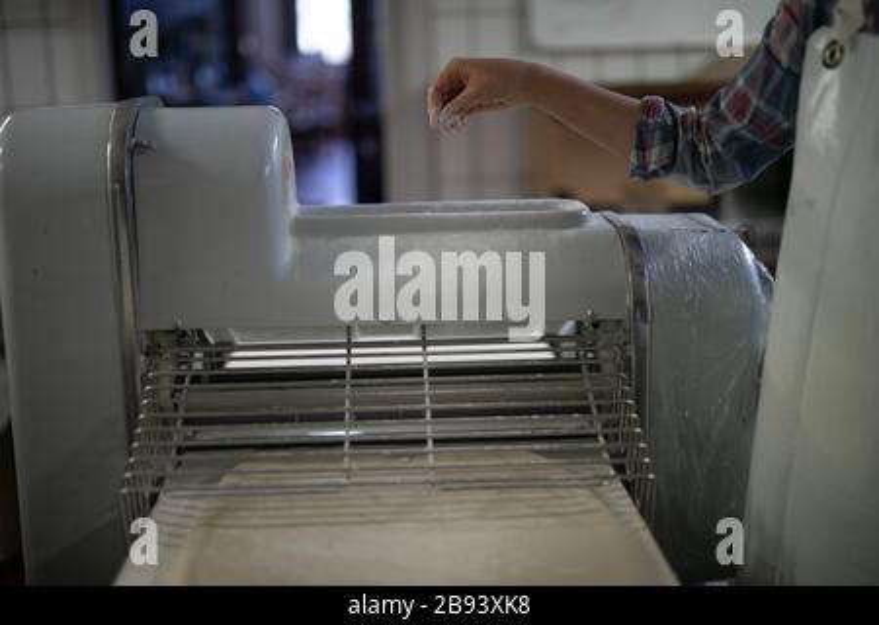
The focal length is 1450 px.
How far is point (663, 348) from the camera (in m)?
1.830
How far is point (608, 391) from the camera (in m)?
1.807
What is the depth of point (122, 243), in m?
1.783
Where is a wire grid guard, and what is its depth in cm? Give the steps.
Pixel: (387, 415)
Opposite edges: (137, 426), (633, 407)
Size in the image = √((633 − 137)² + (426 − 407)²) = 496 px
Actual size ≈ 62.0 cm
Depth = focal length × actual size / size in the image = 1450 × 62.0 / 496 = 181.2 cm
